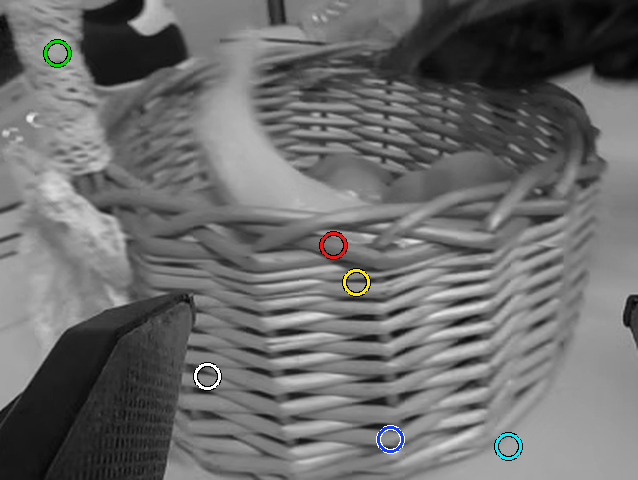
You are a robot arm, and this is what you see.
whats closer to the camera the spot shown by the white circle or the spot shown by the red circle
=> spot shown by the red circle
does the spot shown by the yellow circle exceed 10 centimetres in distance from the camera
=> yes
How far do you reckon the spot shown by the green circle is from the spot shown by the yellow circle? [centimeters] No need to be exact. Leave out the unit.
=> 11
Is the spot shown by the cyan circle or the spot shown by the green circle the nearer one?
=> spot shown by the green circle
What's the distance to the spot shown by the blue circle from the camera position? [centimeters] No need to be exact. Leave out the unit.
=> 20
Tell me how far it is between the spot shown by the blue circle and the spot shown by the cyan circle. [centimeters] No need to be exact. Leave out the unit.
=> 5
